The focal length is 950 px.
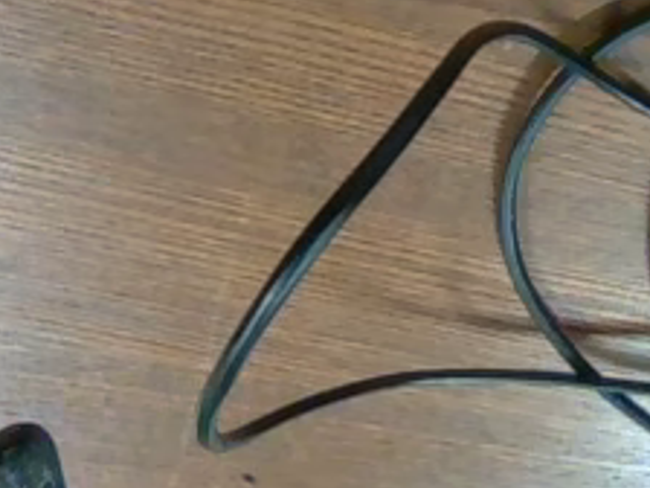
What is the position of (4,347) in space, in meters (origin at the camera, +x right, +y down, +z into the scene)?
(-0.076, 0.024, 0.254)

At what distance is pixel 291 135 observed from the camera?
218 millimetres

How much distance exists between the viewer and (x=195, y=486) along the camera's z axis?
27.0 cm

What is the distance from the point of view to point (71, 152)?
0.227 metres

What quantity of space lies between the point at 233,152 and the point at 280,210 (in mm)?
17

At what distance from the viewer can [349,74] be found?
0.209m

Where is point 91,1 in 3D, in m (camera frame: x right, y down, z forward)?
(-0.048, -0.051, 0.209)

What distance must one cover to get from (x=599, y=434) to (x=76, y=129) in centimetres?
15.0

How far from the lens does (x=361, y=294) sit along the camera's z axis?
9.28 inches

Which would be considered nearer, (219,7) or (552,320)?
(219,7)

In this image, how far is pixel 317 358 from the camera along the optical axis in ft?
0.809

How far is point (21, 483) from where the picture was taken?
0.319 ft

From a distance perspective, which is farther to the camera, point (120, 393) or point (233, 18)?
point (120, 393)

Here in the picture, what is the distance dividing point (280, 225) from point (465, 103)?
53mm

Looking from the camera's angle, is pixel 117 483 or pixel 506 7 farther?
pixel 117 483

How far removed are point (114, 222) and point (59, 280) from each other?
0.021 meters

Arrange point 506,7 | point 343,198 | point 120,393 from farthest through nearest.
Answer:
point 120,393, point 343,198, point 506,7

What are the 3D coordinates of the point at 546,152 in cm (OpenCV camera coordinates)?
(5.1, -2.1, 21.2)

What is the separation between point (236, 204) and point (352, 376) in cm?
5.4

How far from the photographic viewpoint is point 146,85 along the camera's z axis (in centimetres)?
21.7

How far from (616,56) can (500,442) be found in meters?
0.110

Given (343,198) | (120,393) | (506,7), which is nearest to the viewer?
(506,7)

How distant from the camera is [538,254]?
22.5 centimetres
